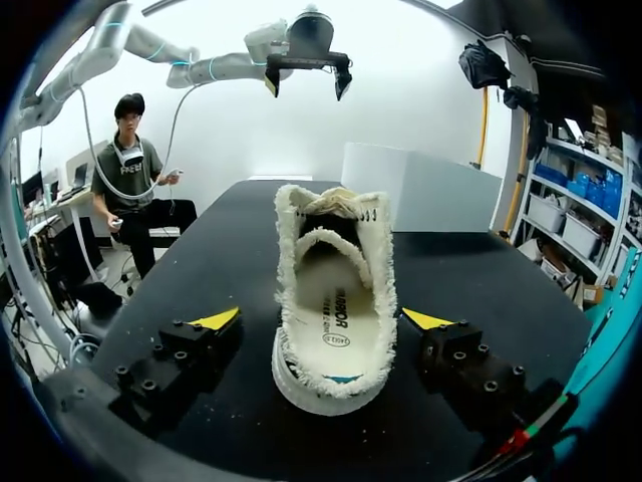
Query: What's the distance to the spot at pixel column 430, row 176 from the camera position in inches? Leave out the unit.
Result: 12
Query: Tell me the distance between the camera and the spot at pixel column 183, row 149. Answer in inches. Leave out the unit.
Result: 51
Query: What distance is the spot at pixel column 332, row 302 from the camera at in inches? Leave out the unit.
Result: 6
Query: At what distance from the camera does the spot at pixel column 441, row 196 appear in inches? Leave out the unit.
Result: 13
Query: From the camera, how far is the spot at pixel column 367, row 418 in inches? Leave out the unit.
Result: 4
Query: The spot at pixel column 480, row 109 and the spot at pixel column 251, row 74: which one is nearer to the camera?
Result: spot at pixel column 251, row 74
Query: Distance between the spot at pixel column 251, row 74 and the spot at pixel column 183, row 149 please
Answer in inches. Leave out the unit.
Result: 51
